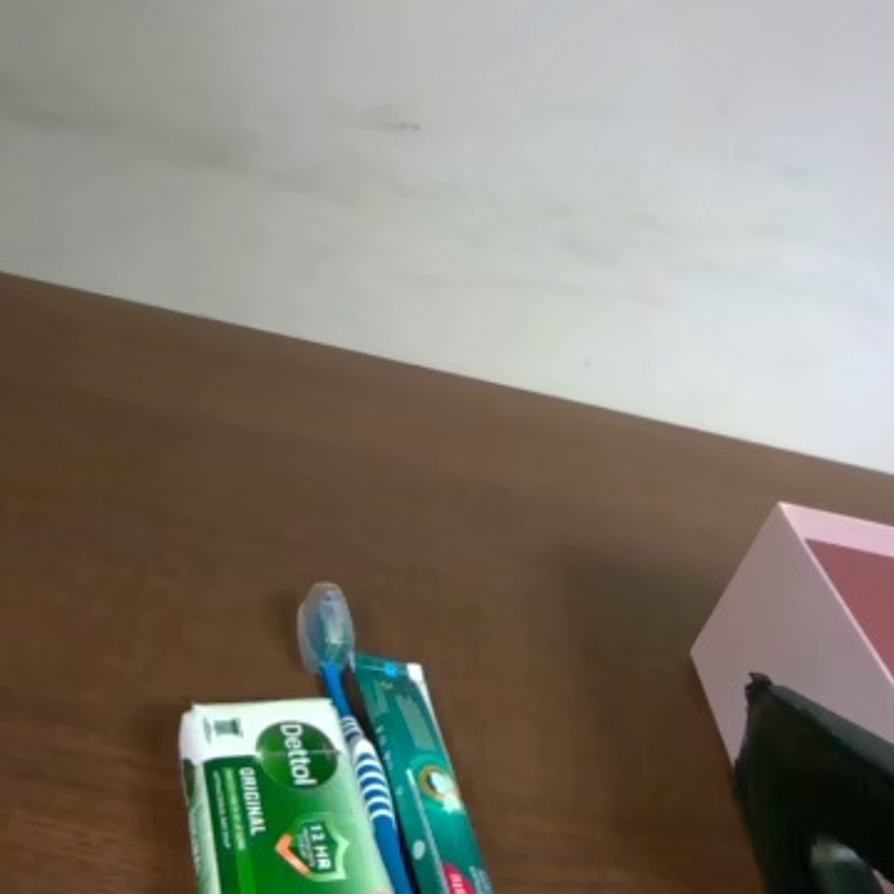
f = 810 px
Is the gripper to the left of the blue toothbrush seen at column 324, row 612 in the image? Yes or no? No
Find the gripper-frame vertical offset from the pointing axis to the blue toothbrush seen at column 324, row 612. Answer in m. 0.137 metres down
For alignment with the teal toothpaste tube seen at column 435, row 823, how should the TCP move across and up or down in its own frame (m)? 0.027 metres to the right; 0.156 metres down
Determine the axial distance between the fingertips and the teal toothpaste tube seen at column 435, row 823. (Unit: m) 0.114 metres
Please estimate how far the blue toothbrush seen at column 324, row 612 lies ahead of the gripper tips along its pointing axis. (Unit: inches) 7.9 inches
